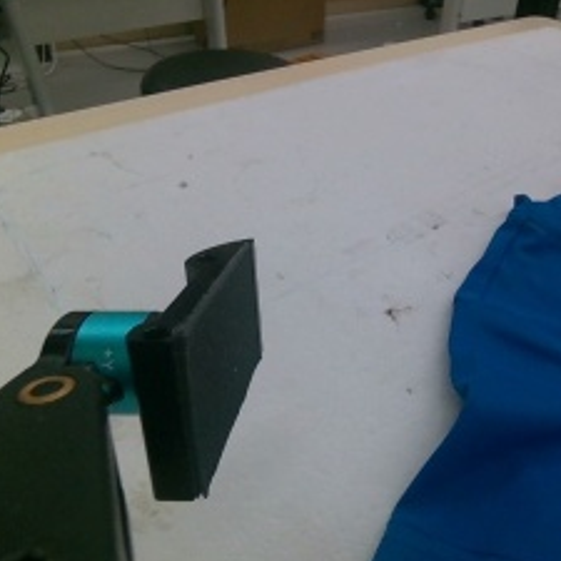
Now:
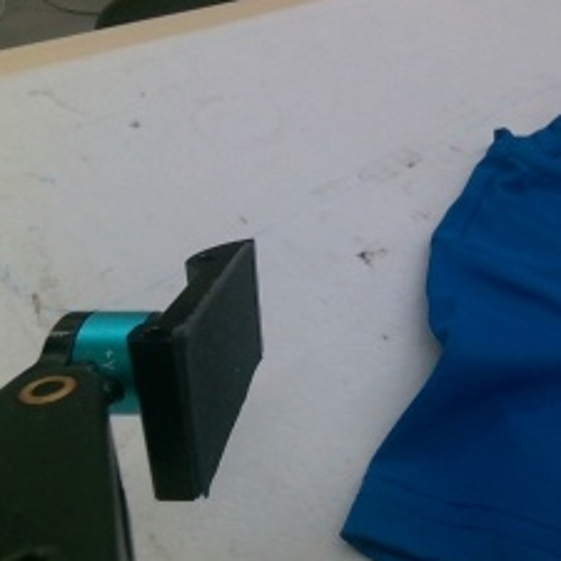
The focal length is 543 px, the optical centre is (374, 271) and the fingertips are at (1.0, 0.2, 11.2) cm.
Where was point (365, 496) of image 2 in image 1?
[389, 541]
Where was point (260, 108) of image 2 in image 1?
[297, 171]
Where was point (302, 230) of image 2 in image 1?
[334, 287]
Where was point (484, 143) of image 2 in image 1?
[505, 208]
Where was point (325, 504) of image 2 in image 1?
[351, 547]
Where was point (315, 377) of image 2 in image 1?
[343, 426]
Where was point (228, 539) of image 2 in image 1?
out of view
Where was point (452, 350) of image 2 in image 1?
[473, 404]
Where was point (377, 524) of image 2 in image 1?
out of view
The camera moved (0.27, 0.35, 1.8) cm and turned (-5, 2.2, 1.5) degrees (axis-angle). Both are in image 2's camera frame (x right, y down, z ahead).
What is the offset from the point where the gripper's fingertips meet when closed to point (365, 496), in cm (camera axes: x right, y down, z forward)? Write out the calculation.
Same point in image 1: (389, 541)
Lens distortion: small
Without the rotation = (389, 541) rotated by (5, -2.2, -1.5) degrees = (374, 484)
Shift in y = 484 − 496 = -12 px
Pixels from centre = 484 − 271 = 213 px
Depth = (focal length × move down − pixels from centre × move ahead) ÷ shift = (543 × 0.35 − 213 × 1.8) ÷ (-12) = (190.05 − 383.4) ÷ (-12) = -193.35 ÷ (-12) = 16.1 cm
Right of the camera = (x − centre x) × depth ÷ focal length = (365 − 374) × 16.1 ÷ 543 = -0.3 cm
Down from the camera = (y − centre y) × depth ÷ focal length = (496 − 271) × 16.1 ÷ 543 = 6.7 cm
Offset = (right, down, depth) − fingertips = (-0.3, 6.7, 16.1) − (1.0, 0.2, 11.2) = (-1.3, 6.5, 4.9) cm
Would closing now pinch that exact spot? no
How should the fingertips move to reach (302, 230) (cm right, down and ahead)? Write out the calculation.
Same point in image 1: (334, 287)
Lens distortion: small
Without the rotation = (334, 287) rotated by (5, -2.2, -1.5) degrees = (313, 241)
Shift in x = 313 − 302 = 11 px
Pixels from centre = 313 − 374 = -61 px
Depth = (focal length × move right − pixels from centre × move ahead) ÷ shift = (543 × 0.27 − (-61) × 1.8) ÷ 11 = (146.61 − (-109.8)) ÷ 11 = 256.41 ÷ 11 = 23.3 cm
Right of the camera = (x − centre x) × depth ÷ focal length = (302 − 374) × 23.3 ÷ 543 = -3.1 cm
Down from the camera = (y − centre y) × depth ÷ focal length = (230 − 271) × 23.3 ÷ 543 = -1.8 cm
Offset = (right, down, depth) − fingertips = (-3.1, -1.8, 23.3) − (1.0, 0.2, 11.2) = (-4.1, -2.0, 12.1) cm
Would closing now pinch that exact spot? no
